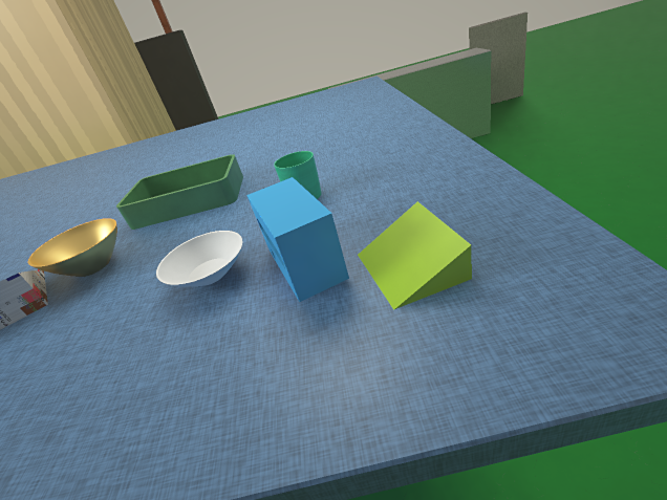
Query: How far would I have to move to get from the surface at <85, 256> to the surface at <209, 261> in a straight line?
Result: Roughly 15 cm.
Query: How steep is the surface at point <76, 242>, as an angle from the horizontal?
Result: Roughly 54 degrees.
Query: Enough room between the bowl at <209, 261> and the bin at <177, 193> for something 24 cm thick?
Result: No.
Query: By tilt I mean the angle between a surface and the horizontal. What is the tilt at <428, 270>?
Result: Roughly 26 degrees.
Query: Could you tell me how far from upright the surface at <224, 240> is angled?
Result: Roughly 43 degrees.
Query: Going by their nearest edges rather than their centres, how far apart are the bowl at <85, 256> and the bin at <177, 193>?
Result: Roughly 4 cm.
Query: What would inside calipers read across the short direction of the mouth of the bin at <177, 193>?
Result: Roughly 10 cm.
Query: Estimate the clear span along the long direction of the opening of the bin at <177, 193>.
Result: Roughly 16 cm.
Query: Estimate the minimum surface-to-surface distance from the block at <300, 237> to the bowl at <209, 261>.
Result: Roughly 2 cm.
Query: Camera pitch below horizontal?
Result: Roughly 34 degrees.
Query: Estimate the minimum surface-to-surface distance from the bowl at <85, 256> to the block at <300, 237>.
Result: Roughly 20 cm.
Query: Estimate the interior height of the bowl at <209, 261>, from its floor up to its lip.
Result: Roughly 2 cm.
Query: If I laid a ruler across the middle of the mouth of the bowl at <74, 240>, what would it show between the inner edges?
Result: Roughly 10 cm.
